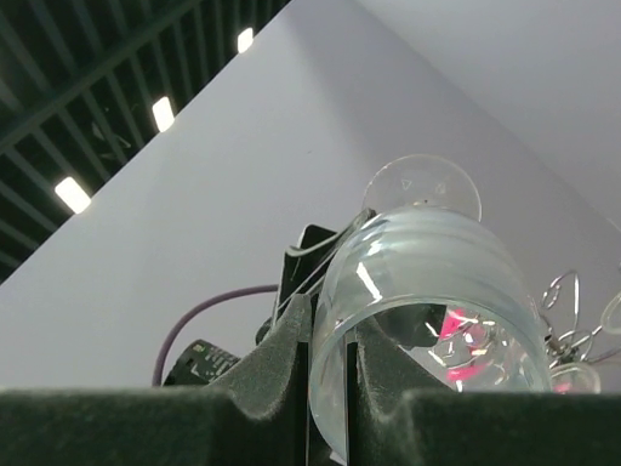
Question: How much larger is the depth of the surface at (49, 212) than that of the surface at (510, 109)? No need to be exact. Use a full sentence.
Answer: The depth of the surface at (49, 212) exceeds that of the surface at (510, 109) by 2.12 m.

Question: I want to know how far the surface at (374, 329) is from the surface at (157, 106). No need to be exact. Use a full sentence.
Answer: The estimated distance from the surface at (157, 106) to the surface at (374, 329) is 3.25 m.

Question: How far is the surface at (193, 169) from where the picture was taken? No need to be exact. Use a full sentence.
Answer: The distance between the lens and the surface at (193, 169) is 0.84 m.

